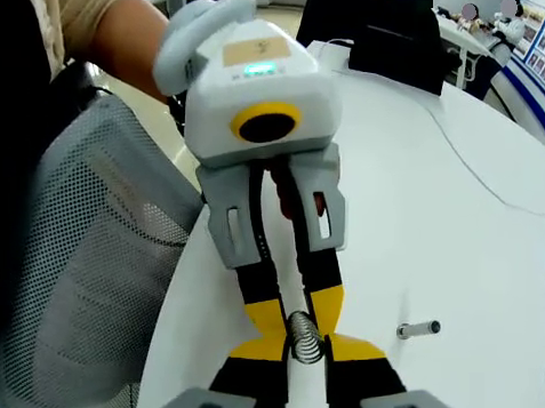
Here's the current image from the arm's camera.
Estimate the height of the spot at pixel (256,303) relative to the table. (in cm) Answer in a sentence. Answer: Relative to the table, the height of the spot at pixel (256,303) is 8.0 cm.
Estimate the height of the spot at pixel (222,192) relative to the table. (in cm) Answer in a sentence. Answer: The spot at pixel (222,192) is 11.7 cm above the table.
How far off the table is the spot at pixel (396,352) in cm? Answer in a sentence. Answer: Measured up from the table, the spot at pixel (396,352) is at 0.0 cm.
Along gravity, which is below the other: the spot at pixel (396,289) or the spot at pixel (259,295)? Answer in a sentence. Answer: The one that's lower is the spot at pixel (396,289).
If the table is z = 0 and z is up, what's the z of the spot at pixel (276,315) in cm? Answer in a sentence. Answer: The spot at pixel (276,315) is 7.8 cm above the table.
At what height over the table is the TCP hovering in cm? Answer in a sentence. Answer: To bring its tips level with the table, the hand must descend 8.9 cm.
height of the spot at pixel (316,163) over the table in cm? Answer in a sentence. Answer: The spot at pixel (316,163) is 12.8 cm above the table.
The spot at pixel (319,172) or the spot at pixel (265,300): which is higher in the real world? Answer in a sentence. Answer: The one that's higher is the spot at pixel (319,172).
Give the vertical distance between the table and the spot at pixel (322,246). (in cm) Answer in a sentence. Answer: Measured up from the table, the spot at pixel (322,246) is at 10.5 cm.
